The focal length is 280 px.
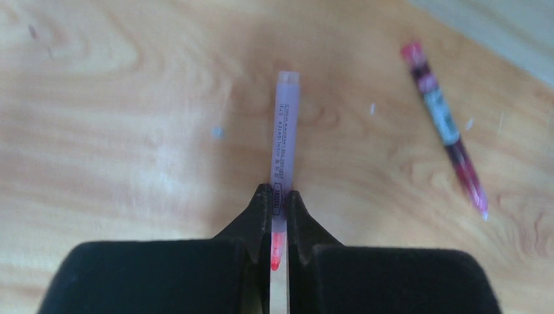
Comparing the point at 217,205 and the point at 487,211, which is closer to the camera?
the point at 217,205

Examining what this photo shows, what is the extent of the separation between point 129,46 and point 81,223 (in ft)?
0.291

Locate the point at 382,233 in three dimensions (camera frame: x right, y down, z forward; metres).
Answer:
(0.061, 0.045, 0.171)

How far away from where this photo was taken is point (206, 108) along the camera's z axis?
137mm

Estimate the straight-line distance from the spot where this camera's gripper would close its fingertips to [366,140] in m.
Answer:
0.056

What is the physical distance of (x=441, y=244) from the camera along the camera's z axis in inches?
7.13

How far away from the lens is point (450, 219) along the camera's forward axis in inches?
7.00

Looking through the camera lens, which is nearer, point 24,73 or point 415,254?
point 415,254

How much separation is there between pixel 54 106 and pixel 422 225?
0.207 m

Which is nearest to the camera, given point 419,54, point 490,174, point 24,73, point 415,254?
point 415,254

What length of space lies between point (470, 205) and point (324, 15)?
0.480 ft

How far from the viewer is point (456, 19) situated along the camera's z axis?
148mm

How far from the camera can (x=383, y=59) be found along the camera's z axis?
0.486 feet

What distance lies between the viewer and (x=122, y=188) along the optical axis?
0.138 meters

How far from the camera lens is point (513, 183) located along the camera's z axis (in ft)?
0.595

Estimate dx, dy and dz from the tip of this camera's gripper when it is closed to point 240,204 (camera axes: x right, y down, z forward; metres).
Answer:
(-0.021, 0.005, 0.001)

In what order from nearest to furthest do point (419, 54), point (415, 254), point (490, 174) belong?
1. point (415, 254)
2. point (419, 54)
3. point (490, 174)

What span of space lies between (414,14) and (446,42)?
0.025 metres

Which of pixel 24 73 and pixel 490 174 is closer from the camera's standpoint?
pixel 24 73

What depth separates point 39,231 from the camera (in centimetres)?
13.5

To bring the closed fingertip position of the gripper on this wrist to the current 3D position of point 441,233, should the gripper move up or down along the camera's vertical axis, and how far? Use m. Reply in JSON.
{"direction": "down", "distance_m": 0.028}

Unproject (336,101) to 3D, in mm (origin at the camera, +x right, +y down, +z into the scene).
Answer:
(28, -31, 148)

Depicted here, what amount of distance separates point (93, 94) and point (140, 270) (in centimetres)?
12.5

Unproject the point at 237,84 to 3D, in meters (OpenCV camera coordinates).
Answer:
(-0.022, -0.037, 0.138)

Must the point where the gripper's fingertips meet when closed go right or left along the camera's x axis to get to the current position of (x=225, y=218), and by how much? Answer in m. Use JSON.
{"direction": "left", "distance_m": 0.030}

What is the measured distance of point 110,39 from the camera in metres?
0.124

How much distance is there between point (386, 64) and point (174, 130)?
0.375ft
